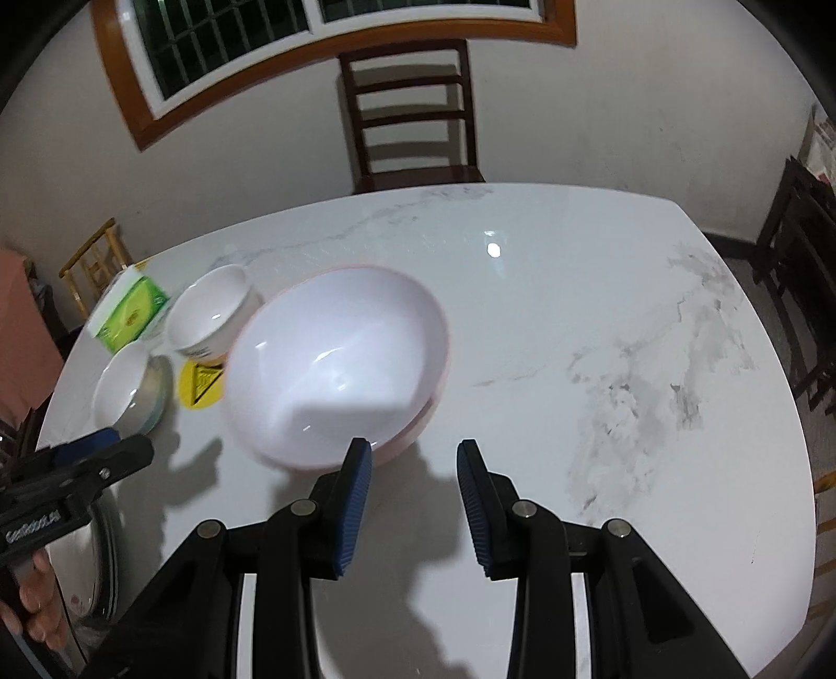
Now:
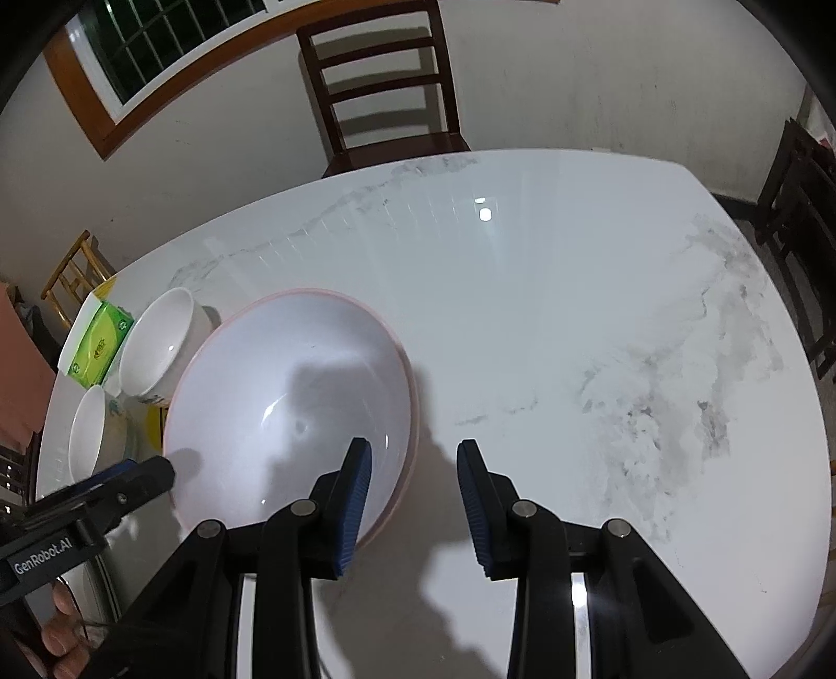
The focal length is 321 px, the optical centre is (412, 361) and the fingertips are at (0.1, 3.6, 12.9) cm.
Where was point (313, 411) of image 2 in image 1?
[351, 369]
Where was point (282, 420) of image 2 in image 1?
[325, 375]
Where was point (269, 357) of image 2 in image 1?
[322, 319]
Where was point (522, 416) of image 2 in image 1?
[522, 382]
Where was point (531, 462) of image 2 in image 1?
[528, 418]
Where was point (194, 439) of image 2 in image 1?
[245, 389]
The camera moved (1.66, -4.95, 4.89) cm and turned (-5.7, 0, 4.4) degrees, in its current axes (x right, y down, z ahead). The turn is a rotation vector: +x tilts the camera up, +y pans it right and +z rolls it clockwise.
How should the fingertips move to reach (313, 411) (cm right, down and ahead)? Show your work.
In image 1: (351, 369)
Lens distortion: small
With the camera's turn undone = (351, 369) rotated by (5.7, 0, -4.4) degrees = (350, 342)
Disparity in y = 342 - 411 = -69 px
Pixels from centre = 342 - 361 = -19 px
Depth = (focal length · move down - pixels from centre · move ahead) / disparity = (321 · (-4.95) - (-19) · 4.89) / (-69) = (-1588.95 - (-92.91)) / (-69) = -1496.04 / (-69) = 21.7 cm
Right of the camera ≈ -7.0 cm
Down from the camera ≈ 3.6 cm
Offset = (right, down, depth) - fingertips = (-7.0, 3.6, 21.7) - (0.1, 3.6, 12.9) = (-7.1, 0.0, 8.8) cm
Between the fingers? no
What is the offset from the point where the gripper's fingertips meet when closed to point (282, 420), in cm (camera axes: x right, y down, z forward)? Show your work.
In image 1: (325, 375)
Lens distortion: small
With the camera's turn undone = (325, 375) rotated by (5.7, 0, -4.4) degrees = (325, 350)
Disparity in y = 350 - 420 = -70 px
Pixels from centre = 350 - 361 = -11 px
Depth = (focal length · move down - pixels from centre · move ahead) / disparity = (321 · (-4.95) - (-11) · 4.89) / (-70) = (-1588.95 - (-53.79)) / (-70) = -1535.16 / (-70) = 21.9 cm
Right of the camera ≈ -9.5 cm
Down from the camera ≈ 4.3 cm
Offset = (right, down, depth) - fingertips = (-9.5, 4.3, 21.9) - (0.1, 3.6, 12.9) = (-9.6, 0.7, 9.0) cm
Between the fingers? no
